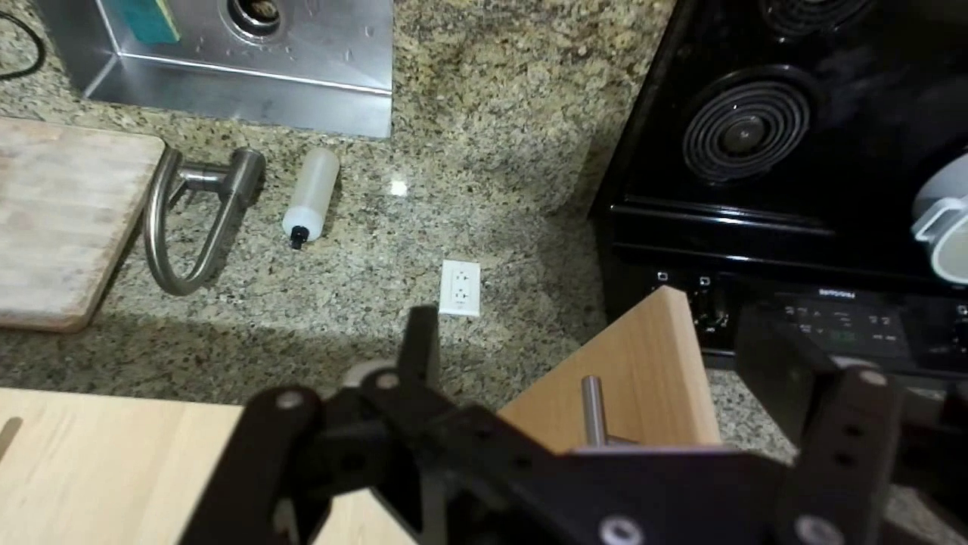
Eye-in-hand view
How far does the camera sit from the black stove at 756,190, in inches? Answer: 37.8 in
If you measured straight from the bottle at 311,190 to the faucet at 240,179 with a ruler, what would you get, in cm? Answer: 15.0 cm
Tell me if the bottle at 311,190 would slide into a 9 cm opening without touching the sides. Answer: yes
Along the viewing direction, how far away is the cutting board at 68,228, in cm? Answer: 89.6 cm
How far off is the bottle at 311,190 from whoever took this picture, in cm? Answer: 96.5 cm
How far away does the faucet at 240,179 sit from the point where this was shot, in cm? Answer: 100.6 cm
